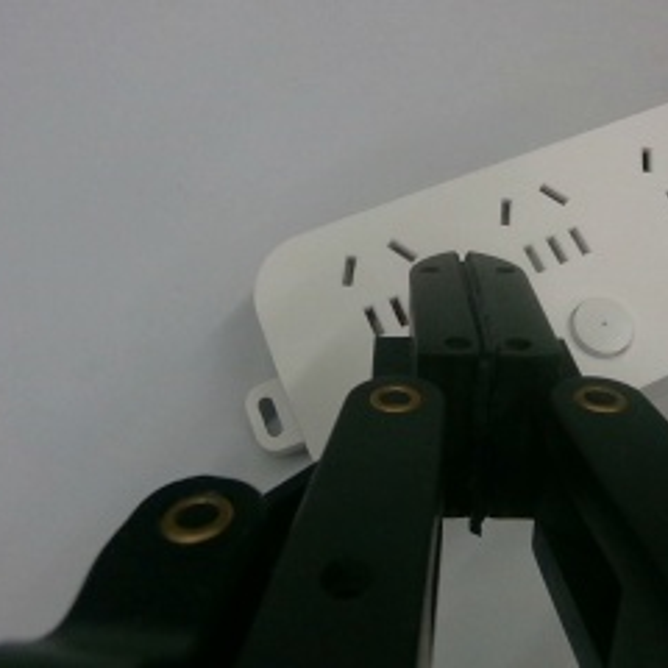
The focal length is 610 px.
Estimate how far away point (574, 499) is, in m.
0.068
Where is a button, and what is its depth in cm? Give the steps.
Position in the image: (602, 324)
Opposite edges: (571, 328), (633, 328)
Apparent size = 633 − 571 = 62 px
Physical size ≈ 1.5 cm
Distance = focal length × physical size ÷ apparent size = 610 × 1.5 ÷ 62 = 14.8 cm
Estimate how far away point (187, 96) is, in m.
0.200
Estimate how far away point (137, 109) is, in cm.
19.7
